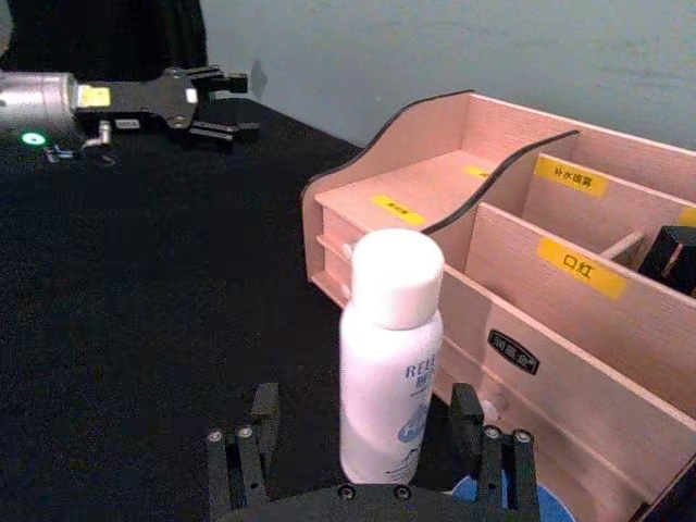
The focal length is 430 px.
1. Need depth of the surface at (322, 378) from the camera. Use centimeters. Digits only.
29.5
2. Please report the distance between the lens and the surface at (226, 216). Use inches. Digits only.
18.8
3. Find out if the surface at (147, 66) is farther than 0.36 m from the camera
Yes
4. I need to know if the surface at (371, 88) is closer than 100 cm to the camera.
Yes
